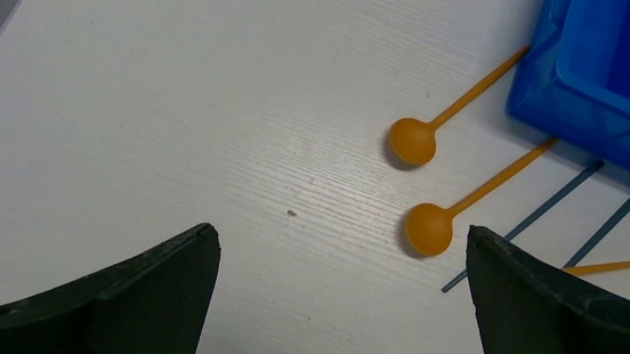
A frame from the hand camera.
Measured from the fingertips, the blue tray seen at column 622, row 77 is 0.362 meters away.
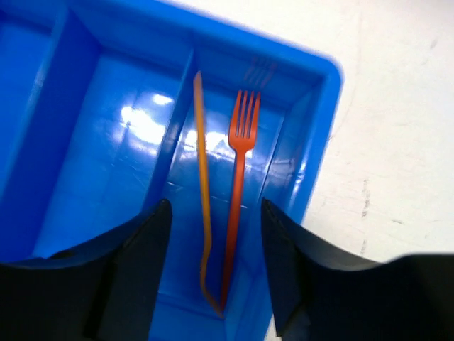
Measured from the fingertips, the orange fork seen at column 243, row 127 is 0.098 meters away.
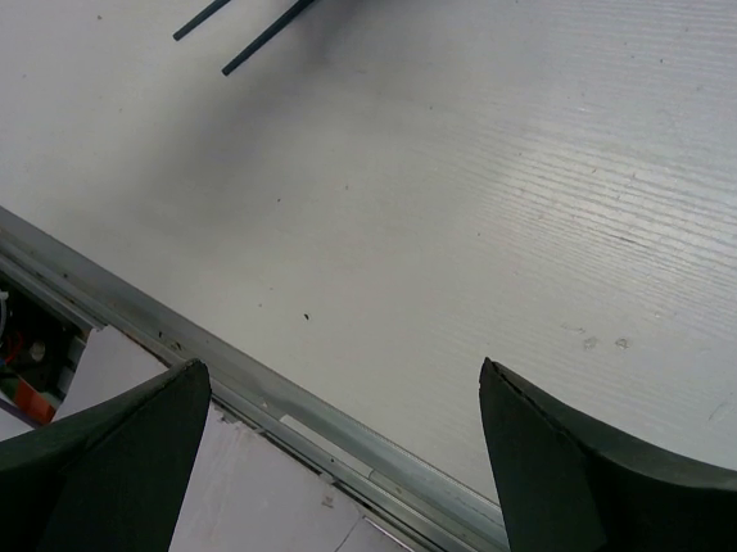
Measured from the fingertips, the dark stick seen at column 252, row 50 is 0.323 meters away.
